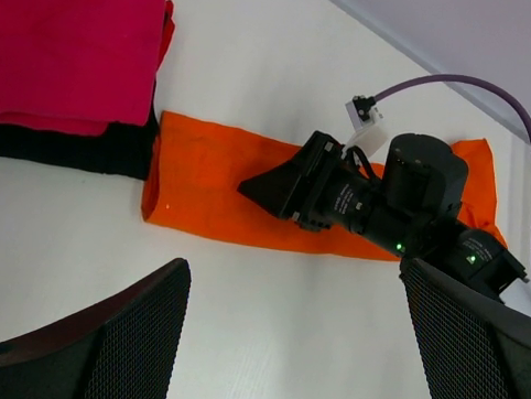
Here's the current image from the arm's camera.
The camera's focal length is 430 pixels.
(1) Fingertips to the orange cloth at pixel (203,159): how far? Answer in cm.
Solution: The fingertips are 38.1 cm from the orange cloth at pixel (203,159).
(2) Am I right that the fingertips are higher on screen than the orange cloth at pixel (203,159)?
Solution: No.
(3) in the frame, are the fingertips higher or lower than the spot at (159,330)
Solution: In the frame, the fingertips appear higher than the spot at (159,330).
